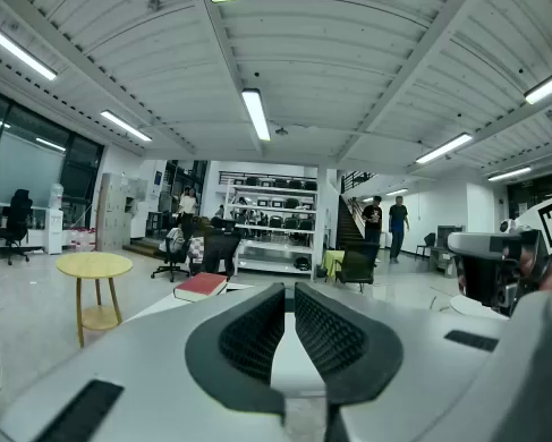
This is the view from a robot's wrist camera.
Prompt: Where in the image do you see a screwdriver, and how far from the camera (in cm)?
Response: Not found.

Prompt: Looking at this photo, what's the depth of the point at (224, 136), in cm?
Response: 349 cm.

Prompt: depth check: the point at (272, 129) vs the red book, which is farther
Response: The point at (272, 129).

